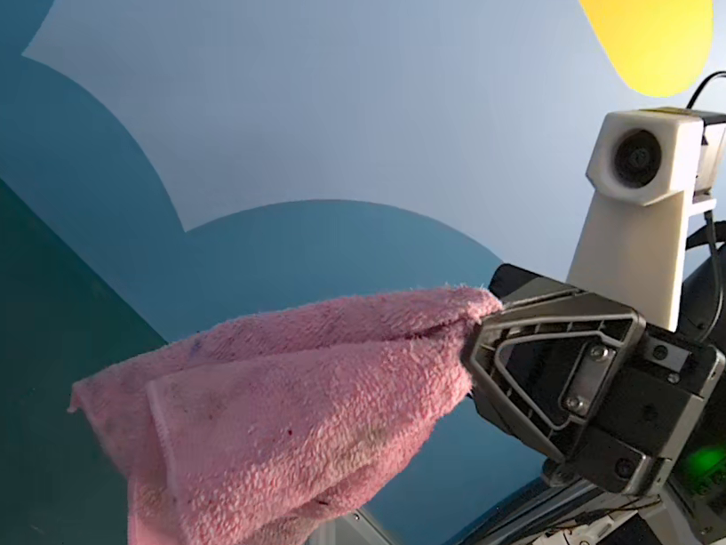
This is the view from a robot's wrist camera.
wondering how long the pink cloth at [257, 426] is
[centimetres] around 13.2 cm
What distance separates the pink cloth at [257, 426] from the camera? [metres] Roughly 0.215 m from the viewpoint.
